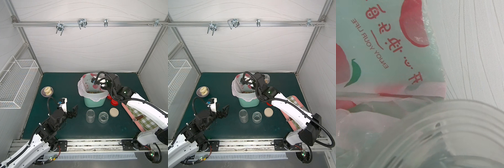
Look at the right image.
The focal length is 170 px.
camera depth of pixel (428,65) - 22cm
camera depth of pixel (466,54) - 51cm
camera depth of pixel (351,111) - 24cm
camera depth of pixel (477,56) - 50cm
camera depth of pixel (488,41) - 46cm
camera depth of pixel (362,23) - 22cm
